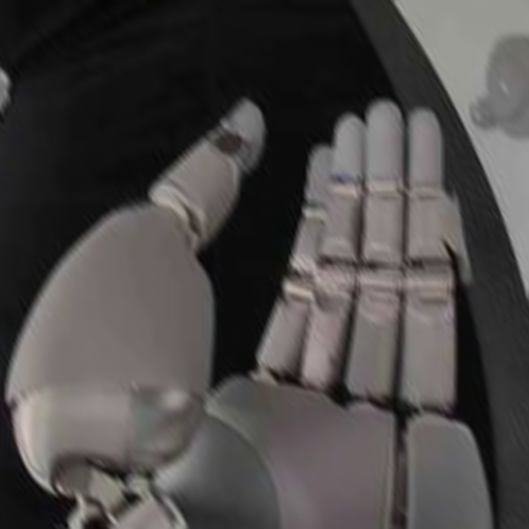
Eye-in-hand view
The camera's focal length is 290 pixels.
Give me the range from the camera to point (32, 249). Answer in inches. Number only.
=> 33.0
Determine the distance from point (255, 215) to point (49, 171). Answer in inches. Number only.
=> 35.0
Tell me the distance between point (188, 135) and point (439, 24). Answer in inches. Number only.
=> 30.9
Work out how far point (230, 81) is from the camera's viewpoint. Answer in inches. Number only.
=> 35.0
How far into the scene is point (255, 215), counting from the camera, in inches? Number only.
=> 26.3
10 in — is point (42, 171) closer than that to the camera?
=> No
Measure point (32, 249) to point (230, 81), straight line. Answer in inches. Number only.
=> 34.5
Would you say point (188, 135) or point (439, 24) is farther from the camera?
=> point (188, 135)
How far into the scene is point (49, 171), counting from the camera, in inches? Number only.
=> 36.0
